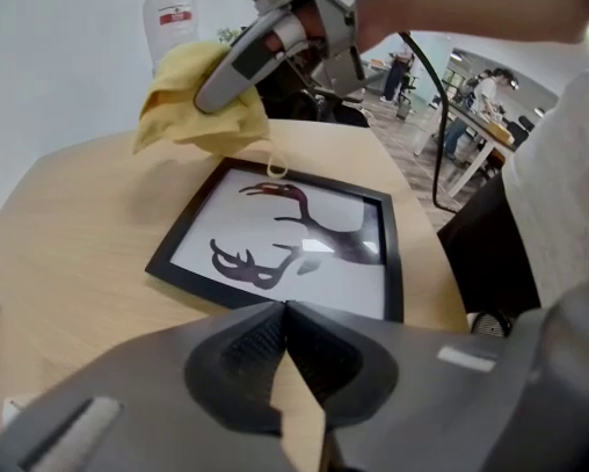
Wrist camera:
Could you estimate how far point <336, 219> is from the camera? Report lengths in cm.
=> about 16.7 centimetres
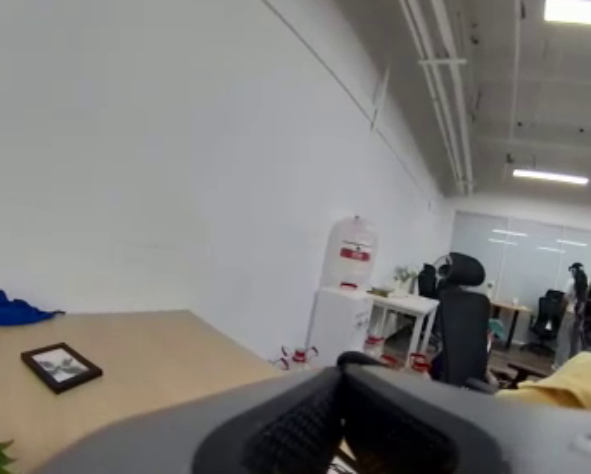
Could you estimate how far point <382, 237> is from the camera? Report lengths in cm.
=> about 239.9 centimetres
